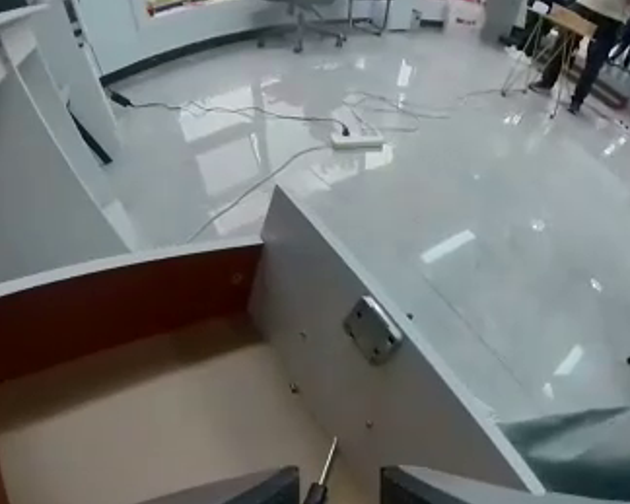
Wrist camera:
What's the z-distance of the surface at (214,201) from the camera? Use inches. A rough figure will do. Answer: ~42 inches
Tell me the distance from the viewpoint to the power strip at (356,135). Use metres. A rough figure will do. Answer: ~1.32 metres
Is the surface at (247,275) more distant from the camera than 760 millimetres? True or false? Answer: False
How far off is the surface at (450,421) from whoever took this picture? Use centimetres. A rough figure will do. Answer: ~15 centimetres
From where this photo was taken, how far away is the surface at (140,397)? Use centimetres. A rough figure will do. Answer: ~22 centimetres
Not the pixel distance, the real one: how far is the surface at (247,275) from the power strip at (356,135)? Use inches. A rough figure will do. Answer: ~46 inches
